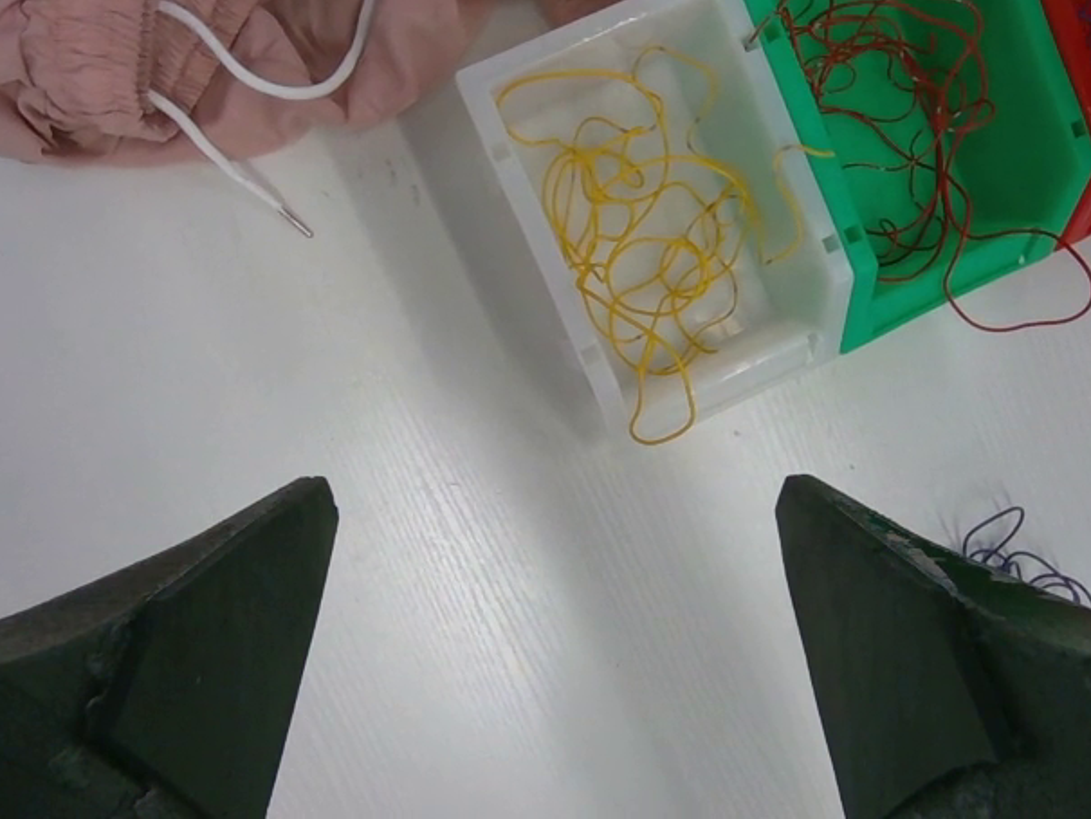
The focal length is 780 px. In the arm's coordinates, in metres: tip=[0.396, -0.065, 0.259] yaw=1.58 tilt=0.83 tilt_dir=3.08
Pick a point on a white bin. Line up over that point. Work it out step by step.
White bin: pixel (725, 365)
Spot straight below the gripper: (519, 399)
Error right in the picture ≈ 0.095 m
Error up in the picture ≈ 0.018 m
Picture right, in the arm's axes = (cos(yaw), sin(yaw)) = (cos(1.58), sin(1.58)) = (-0.009, 1.000)
Picture up, in the arm's axes = (-sin(yaw), cos(yaw)) = (-1.000, -0.009)
Move = error right × picture right + error up × picture up = 0.095 × (-0.009, 1.000) + 0.018 × (-1.000, -0.009) = (-0.019, 0.095) m
Goal = tip + move = (0.396, -0.065) + (-0.019, 0.095) = (0.377, 0.030) m
Distance to move = √((-0.019)² + 0.095²) = 0.097 m
Lined up to begin with (within 0.02 m)? 0.097 ≥ 0.02, so no
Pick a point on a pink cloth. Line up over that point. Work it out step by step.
Pink cloth: pixel (60, 44)
Spot straight below the gripper: (519, 399)
Error right in the picture ≈ -0.176 m
Error up in the picture ≈ 0.144 m
Picture right, in the arm's axes = (cos(yaw), sin(yaw)) = (cos(1.58), sin(1.58)) = (-0.009, 1.000)
Picture up, in the arm's axes = (-sin(yaw), cos(yaw)) = (-1.000, -0.009)
Move = error right × picture right + error up × picture up = -0.176 × (-0.009, 1.000) + 0.144 × (-1.000, -0.009) = (-0.142, -0.177) m
Goal = tip + move = (0.396, -0.065) + (-0.142, -0.177) = (0.254, -0.242) m
Distance to move = √((-0.142)² + (-0.177)²) = 0.227 m
Lined up to begin with (within 0.02 m)? 0.227 ≥ 0.02, so no
